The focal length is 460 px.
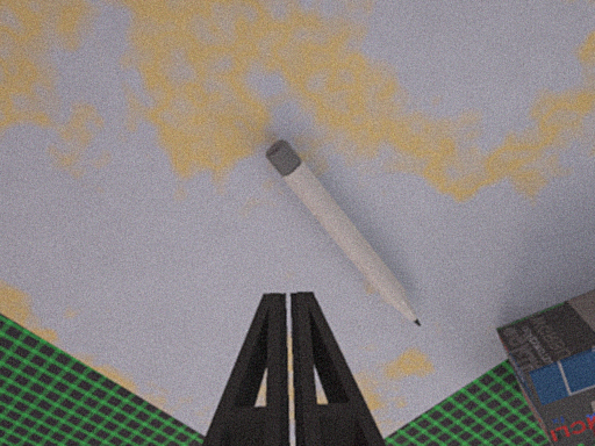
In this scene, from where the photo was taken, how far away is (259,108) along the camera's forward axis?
0.175 meters

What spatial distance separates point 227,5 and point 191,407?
7.77 inches

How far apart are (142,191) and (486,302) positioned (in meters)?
0.165

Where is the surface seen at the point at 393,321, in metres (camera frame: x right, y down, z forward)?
(0.047, 0.048, 0.223)

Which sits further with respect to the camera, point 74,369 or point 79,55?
point 74,369

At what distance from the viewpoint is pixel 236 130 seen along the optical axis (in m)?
0.178

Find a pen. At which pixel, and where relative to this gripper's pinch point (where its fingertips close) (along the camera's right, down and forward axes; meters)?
[338,225], offset (0.019, -0.017, 0.094)

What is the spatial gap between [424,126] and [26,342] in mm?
211

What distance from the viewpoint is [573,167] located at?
0.189 metres

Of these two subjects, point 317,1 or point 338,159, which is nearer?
point 317,1

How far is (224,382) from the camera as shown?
0.238 m

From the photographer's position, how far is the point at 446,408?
25.3cm

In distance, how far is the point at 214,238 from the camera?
200 millimetres

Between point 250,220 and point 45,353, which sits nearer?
point 250,220

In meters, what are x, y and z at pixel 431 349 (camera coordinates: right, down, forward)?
(0.068, 0.064, 0.232)

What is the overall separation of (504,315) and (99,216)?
193 millimetres

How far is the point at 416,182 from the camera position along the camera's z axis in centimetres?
19.0

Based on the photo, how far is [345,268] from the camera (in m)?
0.208
